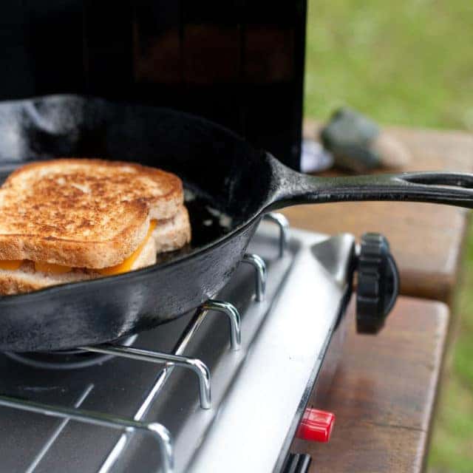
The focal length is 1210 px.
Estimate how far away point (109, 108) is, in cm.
82.8
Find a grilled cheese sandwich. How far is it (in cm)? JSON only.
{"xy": [67, 225], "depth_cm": 68.6}
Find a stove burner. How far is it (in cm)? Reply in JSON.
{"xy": [66, 357], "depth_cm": 68.5}
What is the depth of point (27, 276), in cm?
66.5
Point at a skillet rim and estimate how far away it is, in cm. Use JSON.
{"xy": [32, 293], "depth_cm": 56.7}
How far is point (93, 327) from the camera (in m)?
0.597
